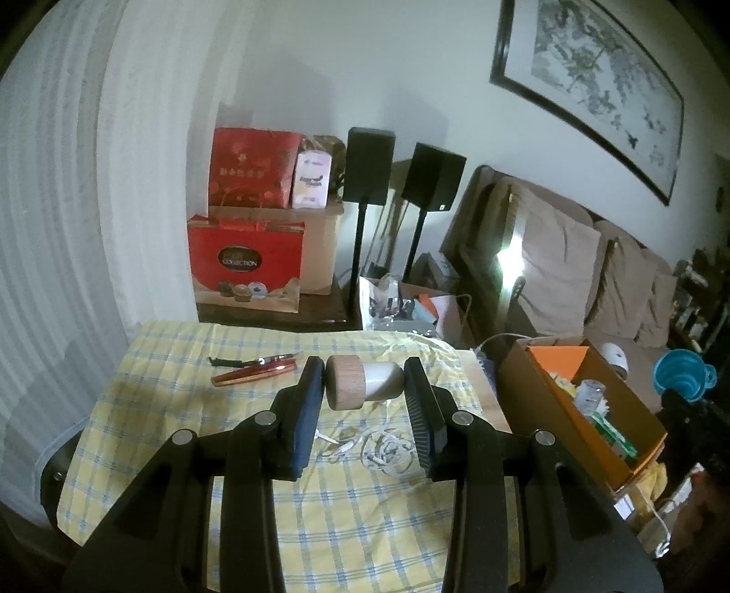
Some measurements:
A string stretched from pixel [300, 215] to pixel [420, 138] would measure 0.621 m.
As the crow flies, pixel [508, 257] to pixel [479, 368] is 0.435 m.
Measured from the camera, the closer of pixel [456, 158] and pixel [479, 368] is pixel [479, 368].
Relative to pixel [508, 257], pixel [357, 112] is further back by 0.171 m.
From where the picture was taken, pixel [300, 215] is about 0.716 m away.
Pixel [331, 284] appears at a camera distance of 0.859 m.
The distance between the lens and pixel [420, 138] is 0.973 m.
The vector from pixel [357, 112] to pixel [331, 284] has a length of 0.669 m.
